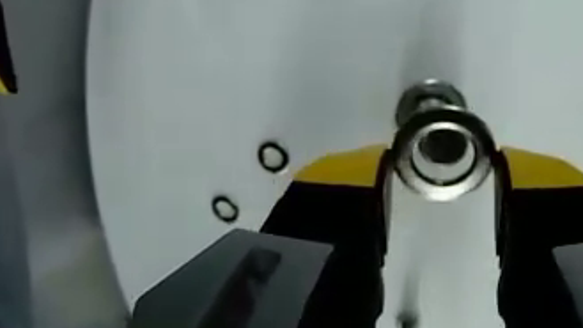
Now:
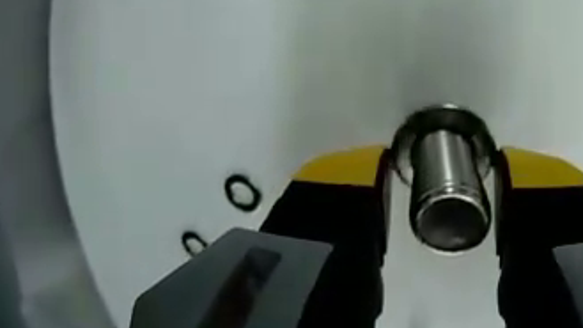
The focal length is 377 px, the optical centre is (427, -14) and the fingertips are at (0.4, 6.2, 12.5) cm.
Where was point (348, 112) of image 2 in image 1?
[351, 106]
